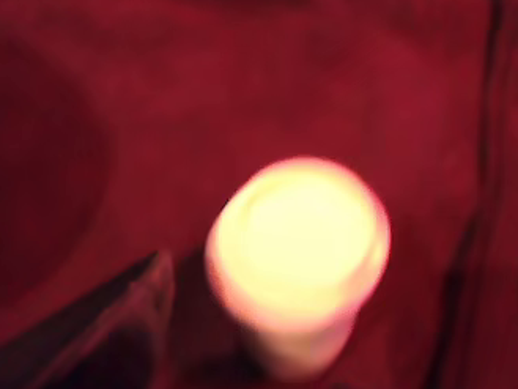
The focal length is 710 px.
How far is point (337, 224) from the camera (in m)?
0.15
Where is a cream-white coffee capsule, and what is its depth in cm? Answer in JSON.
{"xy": [296, 262], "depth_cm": 14.1}
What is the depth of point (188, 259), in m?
0.18
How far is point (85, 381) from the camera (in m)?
0.09
